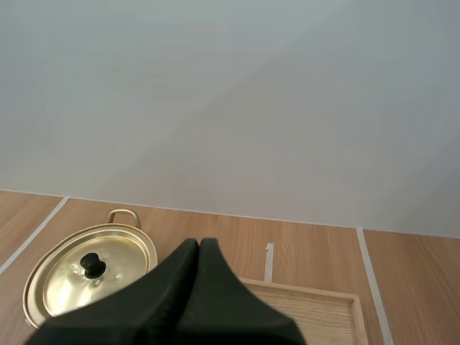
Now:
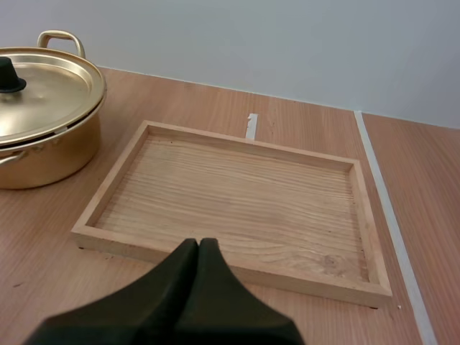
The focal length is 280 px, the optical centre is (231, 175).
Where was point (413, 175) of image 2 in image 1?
[411, 298]
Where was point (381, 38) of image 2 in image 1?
[366, 181]
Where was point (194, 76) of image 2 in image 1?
[220, 209]
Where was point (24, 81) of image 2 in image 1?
[104, 264]
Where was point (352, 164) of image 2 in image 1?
[352, 300]
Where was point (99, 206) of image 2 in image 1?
out of view
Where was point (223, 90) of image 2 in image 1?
[244, 218]
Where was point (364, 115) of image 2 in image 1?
[365, 231]
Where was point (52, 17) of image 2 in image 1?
[112, 179]
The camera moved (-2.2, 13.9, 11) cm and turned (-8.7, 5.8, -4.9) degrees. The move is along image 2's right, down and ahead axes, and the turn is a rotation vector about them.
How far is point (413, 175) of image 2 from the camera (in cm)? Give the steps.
Match in image 1: (411, 298)
Lens distortion: small
With the camera's turn undone = (411, 298) rotated by (8.7, -5.8, 4.9) degrees = (357, 257)
Parallax in y = 257 - 175 = 82 px
Pixels from centre = 257 - 175 = 82 px
Depth = (focal length · move down - pixels from centre · move ahead) / parallax = (280 · 13.9 - 82 · 11) / 82 = (3892 - 902) / 82 = 2990 / 82 = 36.5 cm
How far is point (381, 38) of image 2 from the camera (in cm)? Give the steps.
Match in image 1: (366, 181)
Lens distortion: small
With the camera's turn undone = (366, 181) rotated by (8.7, -5.8, 4.9) degrees = (334, 149)
Parallax in y = 149 - 38 = 111 px
Pixels from centre = 149 - 175 = -26 px
Depth = (focal length · move down - pixels from centre · move ahead) / parallax = (280 · 13.9 - (-26) · 11) / 111 = (3892 - (-286)) / 111 = 4178 / 111 = 37.6 cm
